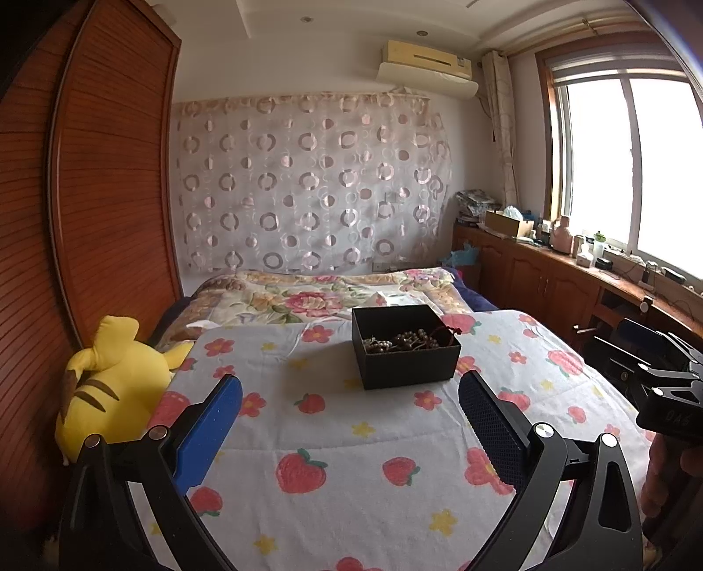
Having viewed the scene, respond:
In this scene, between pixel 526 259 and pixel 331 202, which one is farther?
pixel 331 202

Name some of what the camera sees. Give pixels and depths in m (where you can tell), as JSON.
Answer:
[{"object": "wooden wardrobe", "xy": [101, 198]}, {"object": "black open box", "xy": [407, 356], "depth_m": 0.317}, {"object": "floral quilt", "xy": [334, 294], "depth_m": 1.317}, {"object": "yellow plush toy", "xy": [110, 387]}, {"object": "strawberry-and-flower blanket", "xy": [343, 444], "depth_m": 0.254}]

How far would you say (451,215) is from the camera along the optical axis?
224.8cm

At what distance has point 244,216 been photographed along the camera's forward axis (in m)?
1.963

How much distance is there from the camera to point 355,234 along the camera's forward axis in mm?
2186

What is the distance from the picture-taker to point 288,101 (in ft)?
5.447

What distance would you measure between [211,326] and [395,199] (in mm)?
1761

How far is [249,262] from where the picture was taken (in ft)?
6.925

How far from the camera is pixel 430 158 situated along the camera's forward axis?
78.84 inches

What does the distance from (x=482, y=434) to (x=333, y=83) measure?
2.382 m

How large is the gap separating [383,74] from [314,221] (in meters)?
1.375

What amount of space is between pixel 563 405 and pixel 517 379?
3.40 inches

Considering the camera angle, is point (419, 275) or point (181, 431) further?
point (419, 275)

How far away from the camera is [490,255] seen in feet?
6.040

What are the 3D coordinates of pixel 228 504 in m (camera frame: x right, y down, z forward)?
(-0.111, 0.186, 0.172)

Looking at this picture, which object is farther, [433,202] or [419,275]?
[433,202]

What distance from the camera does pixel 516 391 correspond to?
0.309m

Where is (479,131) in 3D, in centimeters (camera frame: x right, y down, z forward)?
(120.0, -157.1, 196.9)
